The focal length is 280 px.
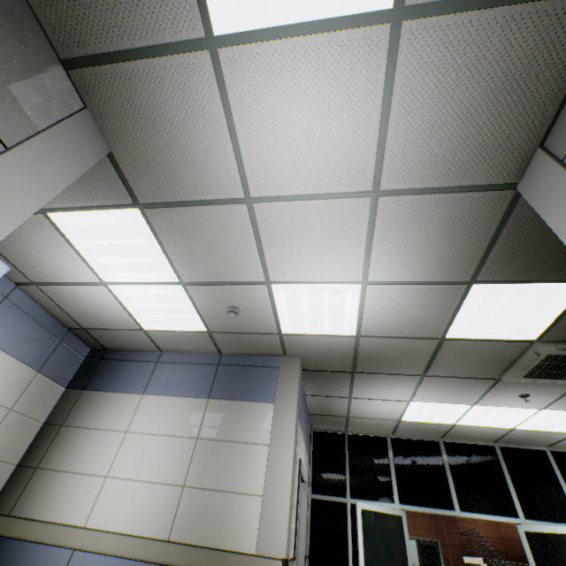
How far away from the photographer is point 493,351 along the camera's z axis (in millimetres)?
3520

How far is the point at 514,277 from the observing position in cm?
261

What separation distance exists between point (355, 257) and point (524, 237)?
4.38 ft

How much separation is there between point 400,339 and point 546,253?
5.52 feet

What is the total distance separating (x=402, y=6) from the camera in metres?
1.43

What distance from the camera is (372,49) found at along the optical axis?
1552 mm

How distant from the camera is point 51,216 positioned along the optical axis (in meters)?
2.69

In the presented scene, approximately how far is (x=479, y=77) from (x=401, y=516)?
6800mm

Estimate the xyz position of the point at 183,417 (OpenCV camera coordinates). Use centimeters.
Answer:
(-133, 180, 377)

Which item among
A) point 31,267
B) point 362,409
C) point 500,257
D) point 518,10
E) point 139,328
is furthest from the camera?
point 362,409

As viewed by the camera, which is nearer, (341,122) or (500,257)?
(341,122)

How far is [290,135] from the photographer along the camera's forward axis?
6.31ft

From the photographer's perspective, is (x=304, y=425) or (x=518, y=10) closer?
(x=518, y=10)

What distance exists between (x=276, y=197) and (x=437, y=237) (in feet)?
4.57

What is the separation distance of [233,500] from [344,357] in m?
2.14

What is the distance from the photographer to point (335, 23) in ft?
4.92

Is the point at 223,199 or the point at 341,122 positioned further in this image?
the point at 223,199

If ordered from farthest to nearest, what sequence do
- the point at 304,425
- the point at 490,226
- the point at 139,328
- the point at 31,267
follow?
the point at 304,425, the point at 139,328, the point at 31,267, the point at 490,226

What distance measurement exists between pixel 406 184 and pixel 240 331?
2.67m

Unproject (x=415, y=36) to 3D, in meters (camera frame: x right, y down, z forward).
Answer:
(0.70, -1.30, 1.49)

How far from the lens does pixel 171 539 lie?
9.62ft

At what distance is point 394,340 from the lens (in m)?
3.57

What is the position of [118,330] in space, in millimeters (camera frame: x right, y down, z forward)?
(-2445, 701, 4195)
